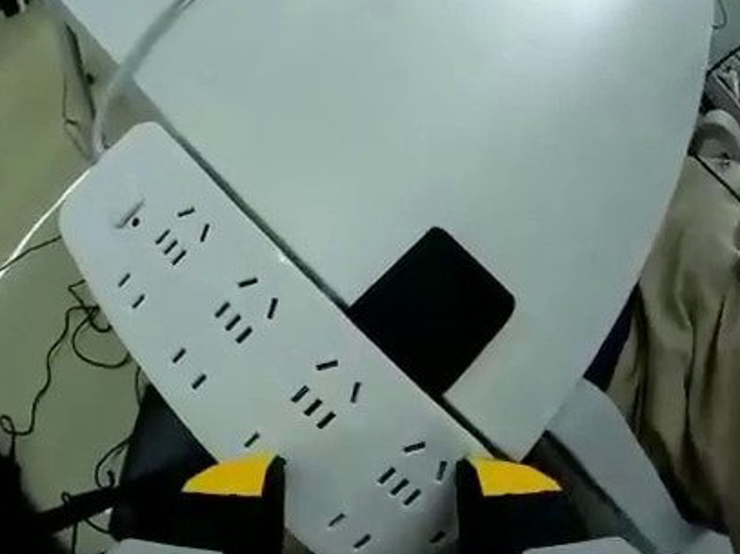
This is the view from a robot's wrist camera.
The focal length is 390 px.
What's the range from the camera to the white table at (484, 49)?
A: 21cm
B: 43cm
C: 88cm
A
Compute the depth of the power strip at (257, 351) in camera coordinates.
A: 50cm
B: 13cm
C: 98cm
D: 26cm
B
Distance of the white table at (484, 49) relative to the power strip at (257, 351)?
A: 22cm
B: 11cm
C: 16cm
A
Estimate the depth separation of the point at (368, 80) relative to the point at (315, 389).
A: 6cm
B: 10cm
A
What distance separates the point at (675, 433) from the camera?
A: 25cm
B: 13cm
A
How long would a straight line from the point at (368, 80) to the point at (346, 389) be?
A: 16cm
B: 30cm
A
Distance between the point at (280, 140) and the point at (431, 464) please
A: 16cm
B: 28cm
A
